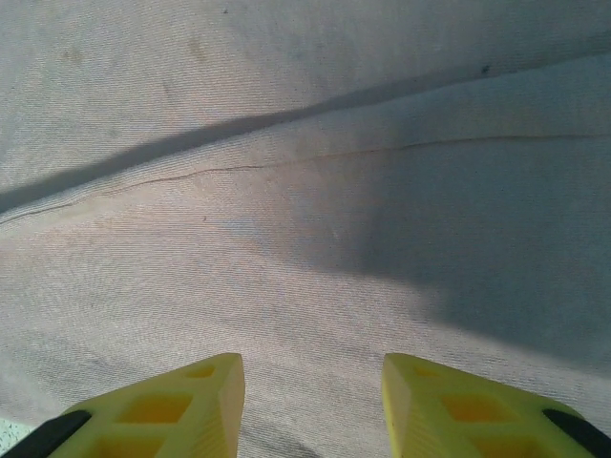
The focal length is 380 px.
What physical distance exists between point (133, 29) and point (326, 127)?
85 mm

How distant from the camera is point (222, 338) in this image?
0.469ft

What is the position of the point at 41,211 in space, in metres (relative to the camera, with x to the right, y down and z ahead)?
(-0.124, -0.010, 0.173)

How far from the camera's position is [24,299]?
190 mm

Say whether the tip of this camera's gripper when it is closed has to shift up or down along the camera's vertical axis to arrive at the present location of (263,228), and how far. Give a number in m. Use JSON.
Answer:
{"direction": "up", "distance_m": 0.036}

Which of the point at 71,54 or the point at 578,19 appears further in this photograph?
the point at 71,54

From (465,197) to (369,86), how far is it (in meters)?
0.04

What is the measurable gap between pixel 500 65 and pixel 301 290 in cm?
8.7

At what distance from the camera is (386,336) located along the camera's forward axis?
11.7 centimetres

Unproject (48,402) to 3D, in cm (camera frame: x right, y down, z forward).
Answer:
(-13.7, 9.0, 19.6)

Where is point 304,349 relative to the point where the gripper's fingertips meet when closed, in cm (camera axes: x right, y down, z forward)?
(-0.2, 0.6, 3.7)

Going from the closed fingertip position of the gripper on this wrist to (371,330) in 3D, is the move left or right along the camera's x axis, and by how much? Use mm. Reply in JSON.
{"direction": "right", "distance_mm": 19}

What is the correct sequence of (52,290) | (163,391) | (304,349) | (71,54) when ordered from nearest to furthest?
(163,391), (304,349), (71,54), (52,290)

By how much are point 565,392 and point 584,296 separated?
1.09 inches

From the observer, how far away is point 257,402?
0.465ft

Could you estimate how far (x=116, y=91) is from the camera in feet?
0.47

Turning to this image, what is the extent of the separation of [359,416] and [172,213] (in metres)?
0.10

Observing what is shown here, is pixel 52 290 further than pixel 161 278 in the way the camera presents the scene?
Yes

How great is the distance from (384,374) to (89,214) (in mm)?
140

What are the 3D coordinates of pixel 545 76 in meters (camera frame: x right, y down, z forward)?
(0.059, -0.038, 0.091)

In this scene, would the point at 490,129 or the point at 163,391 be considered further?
the point at 490,129

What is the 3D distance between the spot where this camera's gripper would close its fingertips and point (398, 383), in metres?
0.02

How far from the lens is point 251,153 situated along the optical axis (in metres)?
0.12

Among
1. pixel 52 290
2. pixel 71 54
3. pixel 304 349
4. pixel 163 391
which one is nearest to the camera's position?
pixel 163 391

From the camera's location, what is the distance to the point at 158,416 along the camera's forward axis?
73mm

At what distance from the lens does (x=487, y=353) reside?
0.349 ft

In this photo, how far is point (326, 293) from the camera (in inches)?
4.84
